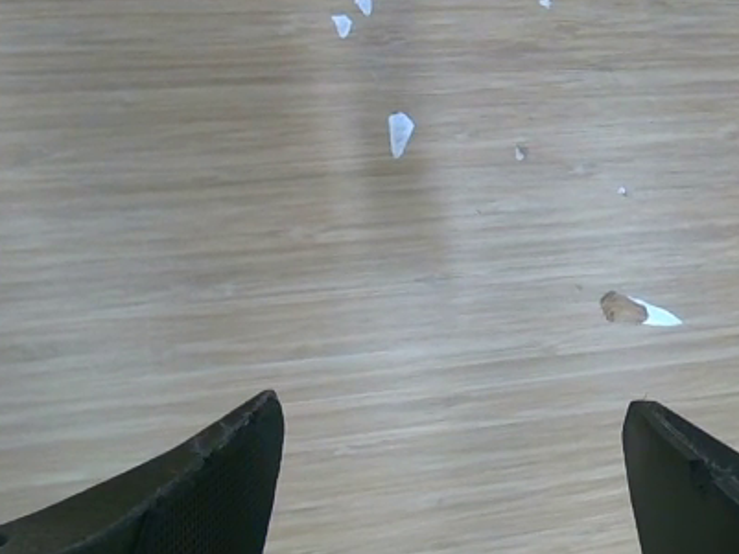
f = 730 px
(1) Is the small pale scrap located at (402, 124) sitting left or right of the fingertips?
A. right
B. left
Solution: B.
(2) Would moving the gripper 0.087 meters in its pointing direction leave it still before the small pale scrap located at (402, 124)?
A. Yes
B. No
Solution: A.
